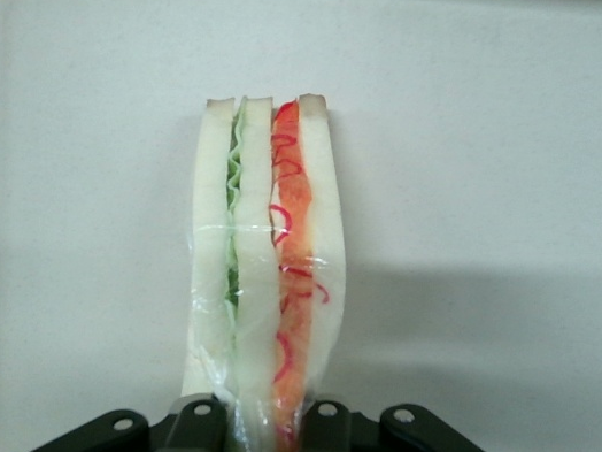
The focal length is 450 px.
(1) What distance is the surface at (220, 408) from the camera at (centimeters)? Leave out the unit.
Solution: 12.3
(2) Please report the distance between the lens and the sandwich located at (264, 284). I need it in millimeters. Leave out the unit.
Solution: 127
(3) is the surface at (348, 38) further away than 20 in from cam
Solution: no
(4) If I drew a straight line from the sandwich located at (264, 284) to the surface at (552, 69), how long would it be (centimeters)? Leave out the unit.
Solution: 15.7
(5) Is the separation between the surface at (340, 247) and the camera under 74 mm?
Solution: no
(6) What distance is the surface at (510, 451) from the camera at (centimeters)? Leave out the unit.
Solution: 20.4
